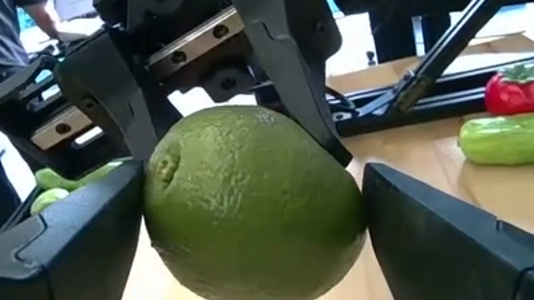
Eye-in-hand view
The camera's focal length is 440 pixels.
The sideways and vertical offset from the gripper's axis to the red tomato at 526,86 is 290 millimeters to the right and 72 millimeters down.
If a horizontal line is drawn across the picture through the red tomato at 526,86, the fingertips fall below it.
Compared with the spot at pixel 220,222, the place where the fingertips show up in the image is higher.
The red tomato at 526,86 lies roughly 427 millimeters from the fingertips.
